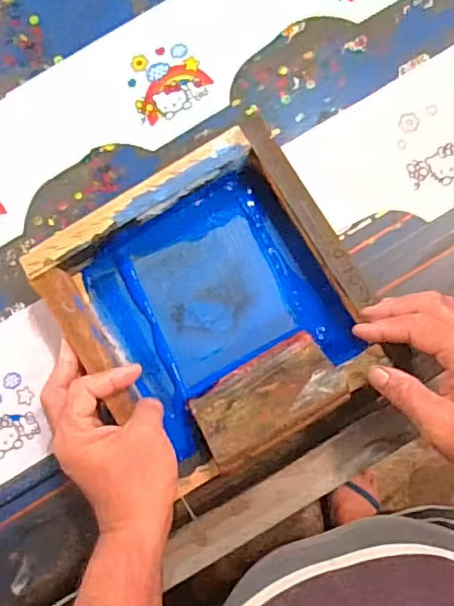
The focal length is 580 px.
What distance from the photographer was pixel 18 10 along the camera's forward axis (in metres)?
0.64

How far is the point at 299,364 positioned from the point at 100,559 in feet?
0.70

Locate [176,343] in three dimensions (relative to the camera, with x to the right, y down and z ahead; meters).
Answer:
(-0.046, 0.038, 0.536)

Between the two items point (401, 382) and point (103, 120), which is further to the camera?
point (103, 120)

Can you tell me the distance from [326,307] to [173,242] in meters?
0.15

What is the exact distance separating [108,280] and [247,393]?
0.562ft

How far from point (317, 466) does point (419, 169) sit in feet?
0.95

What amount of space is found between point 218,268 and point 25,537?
11.87 inches

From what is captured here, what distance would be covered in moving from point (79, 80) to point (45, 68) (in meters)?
0.04

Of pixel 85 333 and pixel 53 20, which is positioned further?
pixel 53 20

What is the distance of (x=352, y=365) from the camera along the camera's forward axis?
18.82 inches

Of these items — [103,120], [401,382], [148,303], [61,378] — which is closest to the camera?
[401,382]

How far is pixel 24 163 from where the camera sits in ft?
1.96

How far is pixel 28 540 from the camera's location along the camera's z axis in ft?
1.70

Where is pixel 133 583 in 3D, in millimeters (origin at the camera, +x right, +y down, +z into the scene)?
(-67, 199, 404)

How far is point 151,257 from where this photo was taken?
1.797 feet

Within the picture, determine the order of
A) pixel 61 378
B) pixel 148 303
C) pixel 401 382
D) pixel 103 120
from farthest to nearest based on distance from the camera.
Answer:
pixel 103 120
pixel 148 303
pixel 61 378
pixel 401 382

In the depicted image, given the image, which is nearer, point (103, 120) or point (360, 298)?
point (360, 298)

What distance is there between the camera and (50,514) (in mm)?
519

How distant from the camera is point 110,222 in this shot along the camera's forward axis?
516 millimetres

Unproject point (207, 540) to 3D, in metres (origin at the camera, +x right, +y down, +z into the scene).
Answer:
(-0.017, 0.210, 0.503)

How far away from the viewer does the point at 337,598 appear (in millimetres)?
339

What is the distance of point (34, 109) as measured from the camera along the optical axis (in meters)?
0.61
